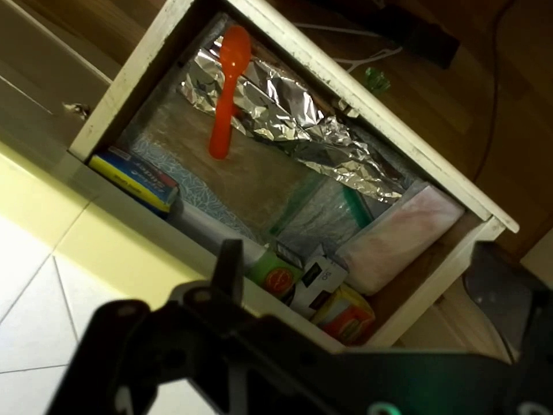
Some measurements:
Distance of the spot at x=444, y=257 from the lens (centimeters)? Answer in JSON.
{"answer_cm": 50.4}
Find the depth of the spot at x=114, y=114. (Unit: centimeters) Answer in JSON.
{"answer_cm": 42.8}
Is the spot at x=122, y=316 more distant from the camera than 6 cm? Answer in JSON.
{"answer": true}
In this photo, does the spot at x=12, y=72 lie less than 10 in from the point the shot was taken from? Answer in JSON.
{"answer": false}
